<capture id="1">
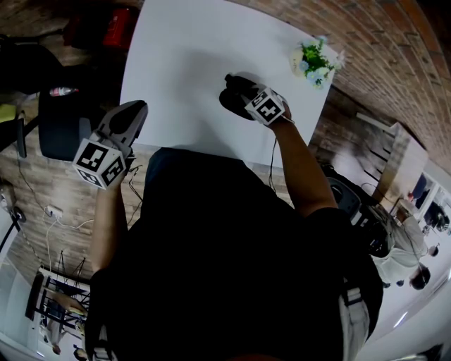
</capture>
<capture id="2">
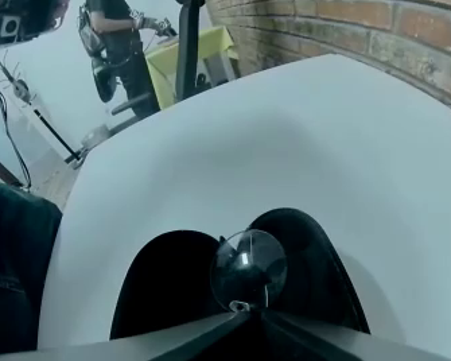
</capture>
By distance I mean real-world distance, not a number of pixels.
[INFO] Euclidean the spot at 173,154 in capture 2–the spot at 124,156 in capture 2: 110 millimeters.
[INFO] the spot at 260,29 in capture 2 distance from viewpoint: 817 millimeters.
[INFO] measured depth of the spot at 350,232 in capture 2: 135 millimeters.
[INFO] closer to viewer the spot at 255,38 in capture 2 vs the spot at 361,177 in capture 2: The spot at 361,177 in capture 2.
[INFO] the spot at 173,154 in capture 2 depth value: 292 millimeters.
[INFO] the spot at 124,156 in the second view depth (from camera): 342 millimeters.
